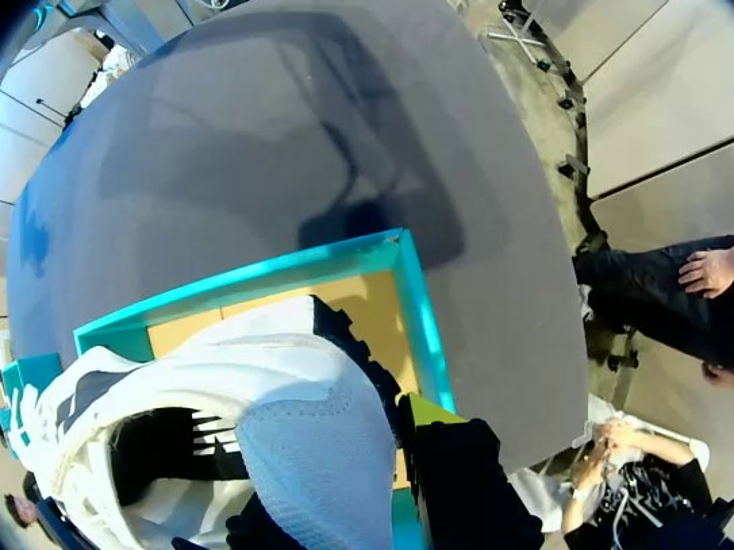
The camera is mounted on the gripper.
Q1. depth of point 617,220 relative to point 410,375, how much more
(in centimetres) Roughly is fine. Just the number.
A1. 53

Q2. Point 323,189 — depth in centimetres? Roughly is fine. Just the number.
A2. 33

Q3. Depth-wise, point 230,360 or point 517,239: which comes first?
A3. point 230,360

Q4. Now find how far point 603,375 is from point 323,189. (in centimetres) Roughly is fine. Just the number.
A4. 154

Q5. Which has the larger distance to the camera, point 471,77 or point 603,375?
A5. point 603,375

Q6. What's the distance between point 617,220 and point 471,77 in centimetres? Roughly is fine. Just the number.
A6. 100

